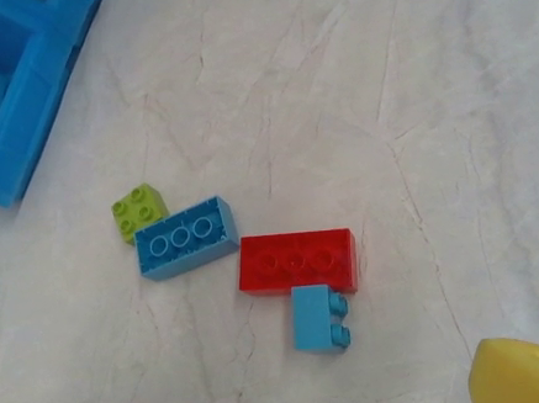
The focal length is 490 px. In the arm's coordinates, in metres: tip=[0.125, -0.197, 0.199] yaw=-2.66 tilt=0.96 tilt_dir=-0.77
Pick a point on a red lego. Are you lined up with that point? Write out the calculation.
Red lego: at (276, 261)
Going straight down, the gripper lands at: (376, 391)
Gap right in the image ≈ -0.042 m
Gap up in the image ≈ 0.068 m
Image right, in the arm's axes = (cos(yaw), sin(yaw)) = (cos(-2.66), sin(-2.66)) = (-0.886, -0.463)
Image up, in the arm's axes = (-sin(yaw), cos(yaw)) = (0.463, -0.886)
Move = gap right * image right + gap up * image up = -0.042 * (-0.886, -0.463) + 0.068 * (0.463, -0.886) = (0.069, -0.041) m
Goal = tip + move = (0.125, -0.197) + (0.069, -0.041) = (0.194, -0.238) m
Length of the move = sqrt(0.069^2 + (-0.041)^2) = 0.080 m
Lined up (within 0.02 m)? 0.080 >= 0.02, so no
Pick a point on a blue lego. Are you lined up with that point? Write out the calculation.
Blue lego: at (197, 236)
Going straight down, the gripper lands at: (376, 391)
Gap right in the image ≈ -0.091 m
Gap up in the image ≈ 0.091 m
Image right, in the arm's axes = (cos(yaw), sin(yaw)) = (cos(-2.66), sin(-2.66)) = (-0.886, -0.463)
Image up, in the arm's axes = (-sin(yaw), cos(yaw)) = (0.463, -0.886)
Move = gap right * image right + gap up * image up = -0.091 * (-0.886, -0.463) + 0.091 * (0.463, -0.886) = (0.123, -0.038) m
Goal = tip + move = (0.125, -0.197) + (0.123, -0.038) = (0.248, -0.235) m
Length of the move = sqrt(0.123^2 + (-0.038)^2) = 0.129 m
Lined up (within 0.02 m)? 0.129 >= 0.02, so no
